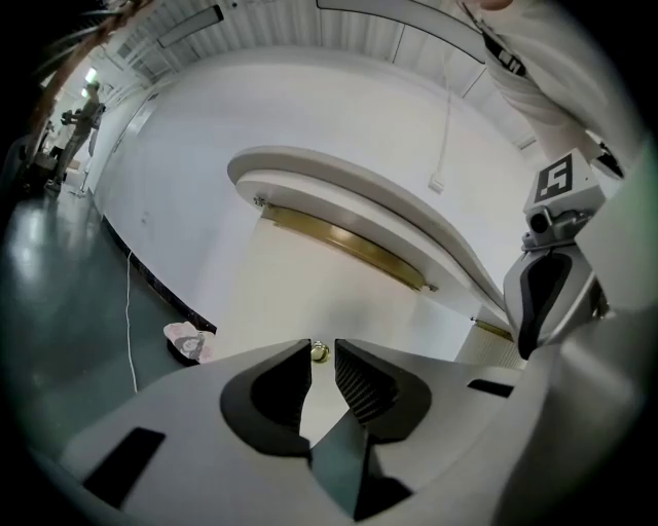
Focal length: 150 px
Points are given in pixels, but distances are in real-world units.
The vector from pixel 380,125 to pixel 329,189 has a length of 104.7cm.
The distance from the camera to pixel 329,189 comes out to 11.5cm.
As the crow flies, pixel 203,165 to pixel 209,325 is 98.6cm.
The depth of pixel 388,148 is 73.3cm.
